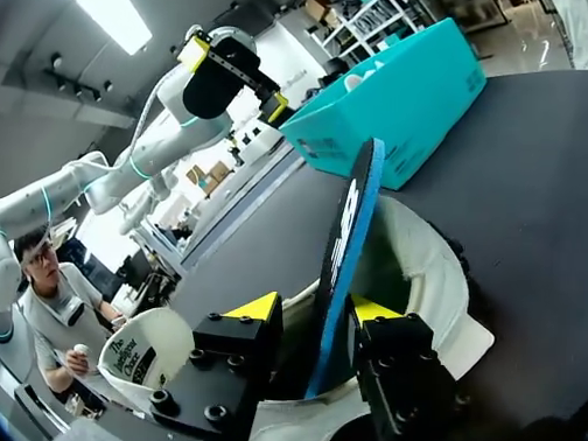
Question: Are the camera and pixel (207, 230) separated by more than 0.7 meters? (yes/no)
Answer: Yes.

Question: Are the camera and pixel (398, 27) separated by more than 1 meter? (yes/no)
Answer: Yes.

Question: Are the camera and pixel (237, 8) separated by more than 7 meters? (yes/no)
Answer: No.

Question: Are the camera and pixel (202, 159) separated by more than 8 meters? (yes/no)
Answer: No.

Question: Are the camera and pixel (148, 85) separated by more than 2 meters? (yes/no)
Answer: Yes.

Question: Are the camera and pixel (153, 348) separated by more than 0.046 meters? (yes/no)
Answer: Yes.

Question: What's the 3D distance pixel (237, 8) to pixel (153, 348)? Roughly is fine.
Answer: 5.4 meters.

Question: Distance of pixel (312, 62) from the lens? Roughly is fine.
Answer: 4.0 meters.

